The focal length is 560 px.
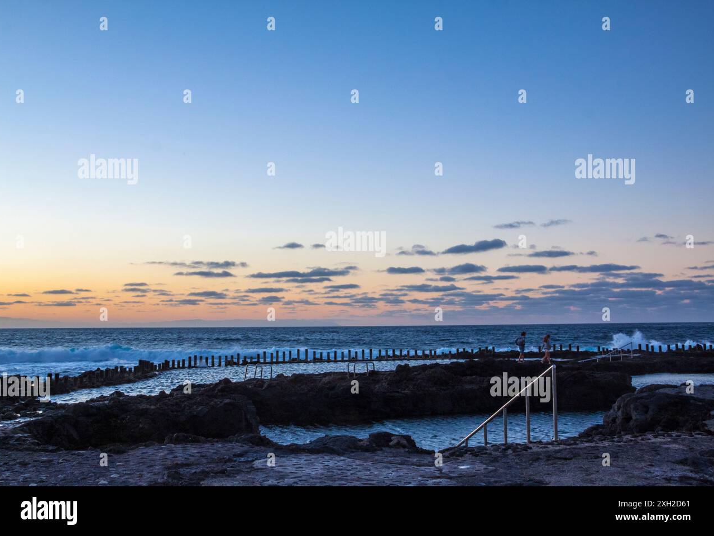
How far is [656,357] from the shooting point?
1663 inches

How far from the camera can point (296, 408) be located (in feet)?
71.3

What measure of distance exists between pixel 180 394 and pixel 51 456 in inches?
387

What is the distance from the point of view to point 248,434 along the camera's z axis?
38.5ft

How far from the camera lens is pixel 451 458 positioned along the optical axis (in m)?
9.94

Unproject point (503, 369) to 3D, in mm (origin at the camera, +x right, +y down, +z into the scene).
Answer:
(7451, 5141, 28298)

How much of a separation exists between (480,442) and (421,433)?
3.03 meters

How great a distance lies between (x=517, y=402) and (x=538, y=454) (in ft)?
49.7

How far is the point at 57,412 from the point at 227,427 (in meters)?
4.75

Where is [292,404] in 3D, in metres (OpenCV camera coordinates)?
(-2.54, 5.34, 21.80)

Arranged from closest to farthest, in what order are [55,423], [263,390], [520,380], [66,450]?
[66,450]
[55,423]
[263,390]
[520,380]

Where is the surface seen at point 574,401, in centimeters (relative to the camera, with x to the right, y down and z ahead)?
(971, 593, 2487)

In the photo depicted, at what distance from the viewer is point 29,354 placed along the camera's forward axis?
201ft

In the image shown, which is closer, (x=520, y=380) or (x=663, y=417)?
(x=663, y=417)

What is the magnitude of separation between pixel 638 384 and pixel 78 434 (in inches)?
1126

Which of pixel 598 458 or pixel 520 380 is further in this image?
pixel 520 380

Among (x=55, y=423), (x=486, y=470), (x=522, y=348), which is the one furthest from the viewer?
(x=522, y=348)

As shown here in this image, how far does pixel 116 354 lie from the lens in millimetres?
62895

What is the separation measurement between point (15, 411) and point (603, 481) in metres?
17.0

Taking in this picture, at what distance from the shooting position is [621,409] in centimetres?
1479

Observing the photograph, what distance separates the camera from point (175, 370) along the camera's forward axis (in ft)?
145

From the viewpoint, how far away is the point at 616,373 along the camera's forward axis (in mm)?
26514

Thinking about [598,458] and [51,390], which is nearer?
[598,458]
